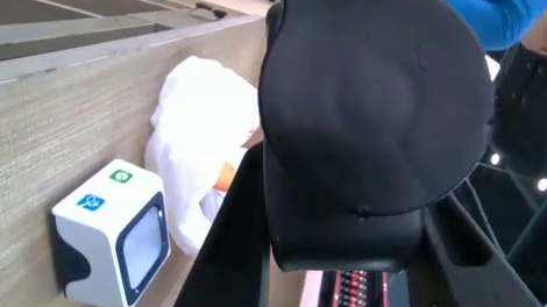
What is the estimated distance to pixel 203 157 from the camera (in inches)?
16.53

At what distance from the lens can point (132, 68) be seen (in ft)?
1.299

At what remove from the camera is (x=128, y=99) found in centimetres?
40.6

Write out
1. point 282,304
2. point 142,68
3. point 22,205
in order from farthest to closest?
1. point 282,304
2. point 142,68
3. point 22,205

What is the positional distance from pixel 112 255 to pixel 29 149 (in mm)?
107

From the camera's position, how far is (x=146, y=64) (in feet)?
1.371

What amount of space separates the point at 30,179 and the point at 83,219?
0.049 meters

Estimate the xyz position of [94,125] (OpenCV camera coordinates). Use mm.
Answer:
(-165, -26, 363)

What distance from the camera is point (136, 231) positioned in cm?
36.0

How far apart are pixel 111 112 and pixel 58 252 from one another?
140mm

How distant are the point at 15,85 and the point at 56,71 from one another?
37 millimetres

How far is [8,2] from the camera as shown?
0.636 m

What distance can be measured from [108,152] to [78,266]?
116 mm

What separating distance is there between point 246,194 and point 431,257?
1.90 inches

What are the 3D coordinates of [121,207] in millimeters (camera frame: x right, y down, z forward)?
(-135, 49, 343)

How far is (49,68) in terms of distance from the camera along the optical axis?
28.7 centimetres

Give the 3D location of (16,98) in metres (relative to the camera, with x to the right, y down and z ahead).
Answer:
(-0.172, -0.037, 0.266)

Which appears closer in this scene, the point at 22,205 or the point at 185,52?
the point at 22,205

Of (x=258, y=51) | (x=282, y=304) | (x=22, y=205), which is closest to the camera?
(x=22, y=205)

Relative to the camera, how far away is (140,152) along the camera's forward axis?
455 millimetres

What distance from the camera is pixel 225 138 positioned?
434 millimetres

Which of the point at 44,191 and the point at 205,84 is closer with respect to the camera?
the point at 44,191

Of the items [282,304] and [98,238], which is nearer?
[98,238]
